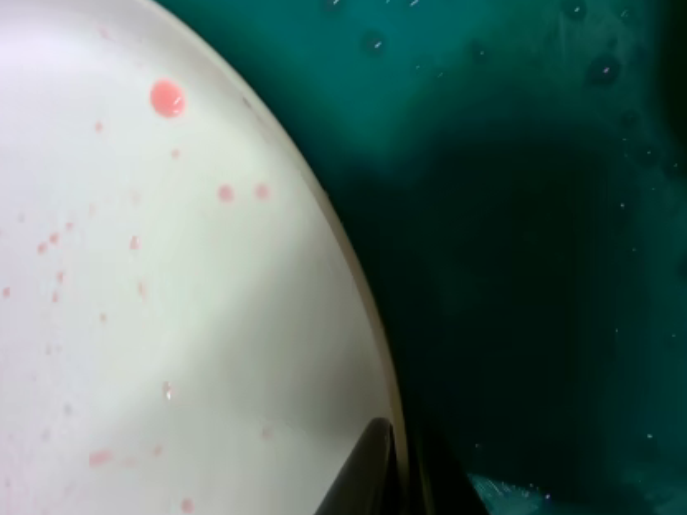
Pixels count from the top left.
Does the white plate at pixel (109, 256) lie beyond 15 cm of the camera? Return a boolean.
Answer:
false
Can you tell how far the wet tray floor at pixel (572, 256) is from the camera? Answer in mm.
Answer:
Somewhere near 84 mm.
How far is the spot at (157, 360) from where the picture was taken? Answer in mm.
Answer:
Roughly 115 mm.
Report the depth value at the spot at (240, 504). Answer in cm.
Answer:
Looks like 11.2 cm.
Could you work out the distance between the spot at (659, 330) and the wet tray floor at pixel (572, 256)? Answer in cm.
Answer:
Estimated: 1.8 cm.
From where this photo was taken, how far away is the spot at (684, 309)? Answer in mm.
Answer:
About 79 mm.
